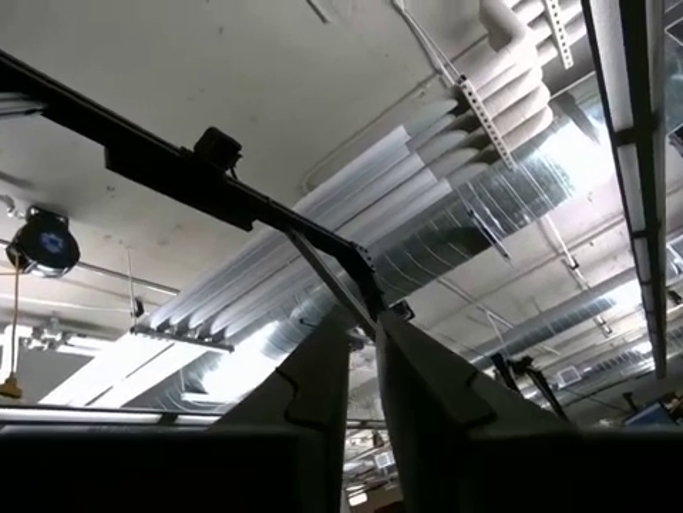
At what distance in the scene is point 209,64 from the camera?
1944 millimetres

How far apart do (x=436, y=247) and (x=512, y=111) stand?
3.375 ft

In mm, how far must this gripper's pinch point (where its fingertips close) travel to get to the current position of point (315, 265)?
741

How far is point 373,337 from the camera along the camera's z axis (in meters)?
0.869

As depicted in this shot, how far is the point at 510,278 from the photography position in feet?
15.801

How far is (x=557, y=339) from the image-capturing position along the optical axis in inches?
231.81

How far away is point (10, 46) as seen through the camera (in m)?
1.639

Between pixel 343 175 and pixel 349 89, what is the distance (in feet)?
1.623

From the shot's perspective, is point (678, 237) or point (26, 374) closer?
point (26, 374)

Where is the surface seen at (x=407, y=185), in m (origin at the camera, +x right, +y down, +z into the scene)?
(0.318, -0.342, 2.250)

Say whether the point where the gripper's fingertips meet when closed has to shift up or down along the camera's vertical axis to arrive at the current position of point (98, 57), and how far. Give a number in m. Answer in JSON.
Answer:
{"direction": "up", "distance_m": 0.805}

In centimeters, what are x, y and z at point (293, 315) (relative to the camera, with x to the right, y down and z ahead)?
(-32.5, 39.9, 311.5)

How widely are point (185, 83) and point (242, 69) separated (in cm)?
25.6

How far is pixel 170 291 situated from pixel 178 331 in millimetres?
568

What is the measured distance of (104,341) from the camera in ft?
11.046

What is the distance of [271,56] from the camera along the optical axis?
6.572ft

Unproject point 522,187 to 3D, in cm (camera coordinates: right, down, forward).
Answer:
(103.6, -39.6, 267.8)

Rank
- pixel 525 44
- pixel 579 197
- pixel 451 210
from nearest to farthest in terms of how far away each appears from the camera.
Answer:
pixel 525 44, pixel 451 210, pixel 579 197

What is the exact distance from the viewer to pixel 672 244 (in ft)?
16.523

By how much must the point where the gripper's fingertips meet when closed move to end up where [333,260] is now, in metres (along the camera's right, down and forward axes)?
(-0.024, -0.010, 0.889)

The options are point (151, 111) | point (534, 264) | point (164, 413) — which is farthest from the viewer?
point (534, 264)

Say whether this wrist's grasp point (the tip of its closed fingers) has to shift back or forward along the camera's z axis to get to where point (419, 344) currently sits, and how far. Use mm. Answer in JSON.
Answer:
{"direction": "back", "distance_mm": 23}

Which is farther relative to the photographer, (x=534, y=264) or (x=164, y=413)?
(x=534, y=264)

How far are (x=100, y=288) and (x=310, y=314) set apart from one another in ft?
4.605

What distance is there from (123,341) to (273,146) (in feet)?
4.722

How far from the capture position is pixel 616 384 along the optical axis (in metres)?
6.348

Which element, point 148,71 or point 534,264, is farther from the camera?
point 534,264
